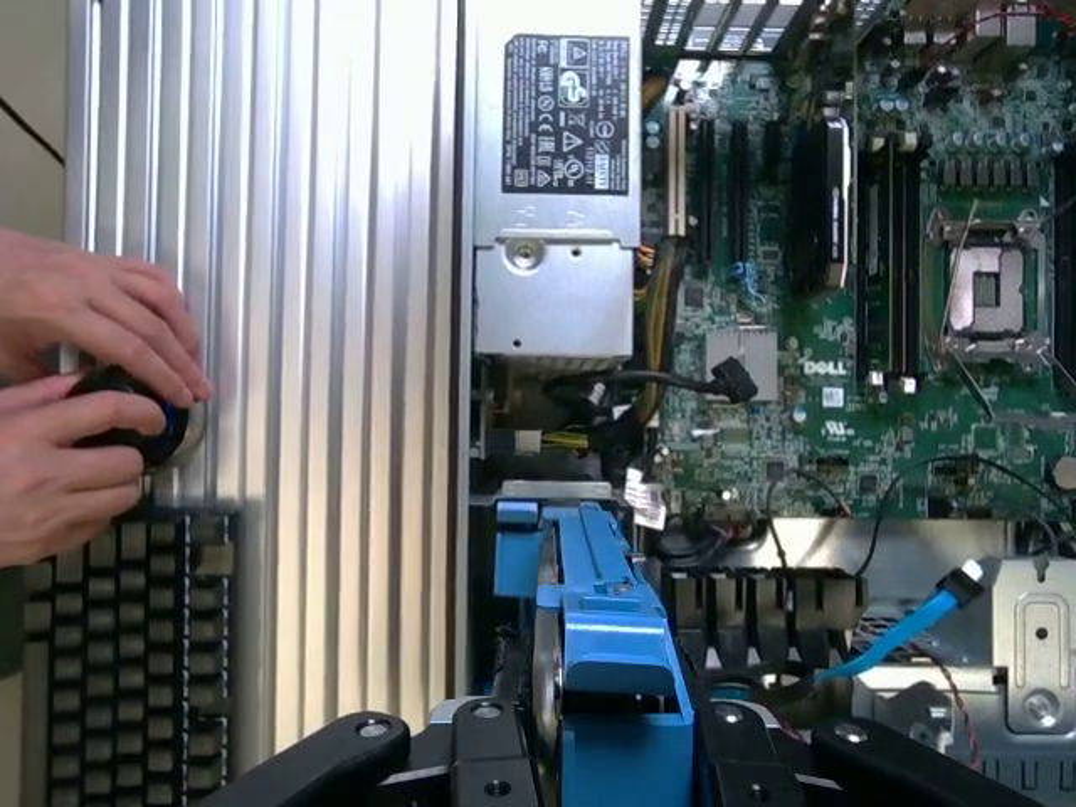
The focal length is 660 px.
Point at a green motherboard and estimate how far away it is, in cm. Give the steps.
Pixel: (828, 338)
Edge pixels: (866, 64), (866, 516)
Size in pixels = 516 - 64 = 452 px
Real size ≈ 28.5 cm
Depth = focal length · real size / size in pixels = 660 · 28.5 / 452 = 41.6 cm
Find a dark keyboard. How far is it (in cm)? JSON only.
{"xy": [116, 656], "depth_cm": 39.5}
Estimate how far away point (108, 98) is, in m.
0.434
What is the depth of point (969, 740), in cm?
28.2
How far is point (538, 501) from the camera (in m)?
0.275
